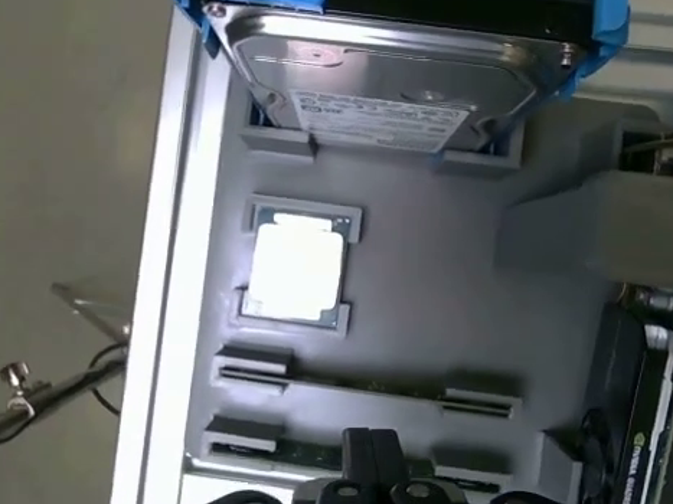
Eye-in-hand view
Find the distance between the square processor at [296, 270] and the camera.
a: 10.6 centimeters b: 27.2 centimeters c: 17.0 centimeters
b
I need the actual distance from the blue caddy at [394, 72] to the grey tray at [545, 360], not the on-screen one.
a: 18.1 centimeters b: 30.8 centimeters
a
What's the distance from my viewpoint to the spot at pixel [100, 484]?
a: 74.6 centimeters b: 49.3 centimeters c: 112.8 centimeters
c
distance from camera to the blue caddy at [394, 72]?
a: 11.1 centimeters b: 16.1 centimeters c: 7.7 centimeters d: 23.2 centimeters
b
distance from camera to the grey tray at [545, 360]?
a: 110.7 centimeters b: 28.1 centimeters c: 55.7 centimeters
b
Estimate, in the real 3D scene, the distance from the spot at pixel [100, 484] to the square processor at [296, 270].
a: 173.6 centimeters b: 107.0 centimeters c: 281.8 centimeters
b
